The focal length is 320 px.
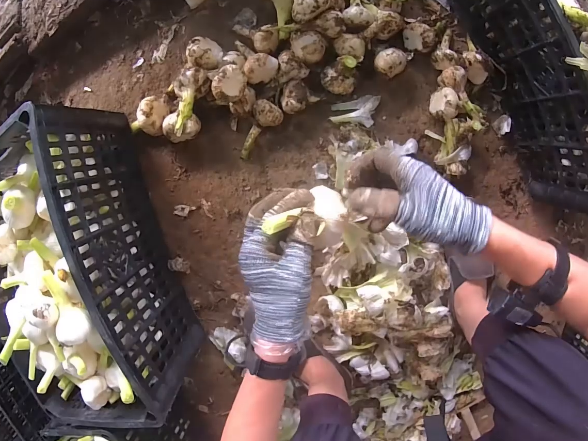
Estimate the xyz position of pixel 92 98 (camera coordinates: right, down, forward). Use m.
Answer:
(-0.381, -0.236, 0.478)

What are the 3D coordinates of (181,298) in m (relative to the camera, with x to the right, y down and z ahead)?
(-0.199, 0.134, 0.522)

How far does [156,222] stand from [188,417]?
1.416 feet

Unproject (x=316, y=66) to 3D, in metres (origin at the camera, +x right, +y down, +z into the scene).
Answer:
(0.032, -0.244, 0.460)

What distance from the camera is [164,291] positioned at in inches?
19.09

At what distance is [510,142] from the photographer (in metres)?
0.445

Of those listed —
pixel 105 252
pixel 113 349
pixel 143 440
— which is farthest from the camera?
pixel 143 440

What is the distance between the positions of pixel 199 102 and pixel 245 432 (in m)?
0.468

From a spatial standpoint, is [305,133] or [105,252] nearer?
[105,252]

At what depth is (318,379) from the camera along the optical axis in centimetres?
45.8

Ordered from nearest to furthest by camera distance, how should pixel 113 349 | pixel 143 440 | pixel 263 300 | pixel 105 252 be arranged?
pixel 263 300, pixel 113 349, pixel 105 252, pixel 143 440

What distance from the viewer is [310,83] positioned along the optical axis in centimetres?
45.0

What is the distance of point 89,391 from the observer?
0.323m

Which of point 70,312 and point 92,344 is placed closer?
point 70,312

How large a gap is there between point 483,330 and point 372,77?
0.401 metres

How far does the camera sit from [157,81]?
1.541ft

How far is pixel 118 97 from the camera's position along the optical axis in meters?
0.480

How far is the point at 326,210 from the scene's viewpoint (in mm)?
296

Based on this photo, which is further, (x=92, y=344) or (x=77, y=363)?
(x=92, y=344)

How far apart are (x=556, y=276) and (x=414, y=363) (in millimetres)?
349

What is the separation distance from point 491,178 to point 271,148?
0.376 metres

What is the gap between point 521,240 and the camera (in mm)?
235

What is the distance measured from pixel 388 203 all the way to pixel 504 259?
4.65 inches
